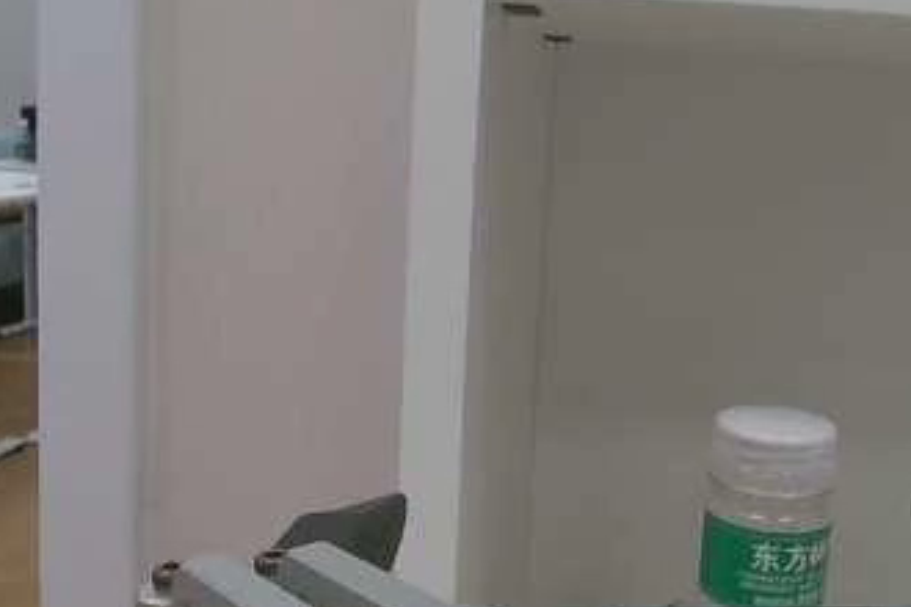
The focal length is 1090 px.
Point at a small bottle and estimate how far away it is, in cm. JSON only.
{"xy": [763, 533], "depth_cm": 32.8}
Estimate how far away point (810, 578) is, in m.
0.334
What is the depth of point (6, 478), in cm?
268.2
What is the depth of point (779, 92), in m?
0.530
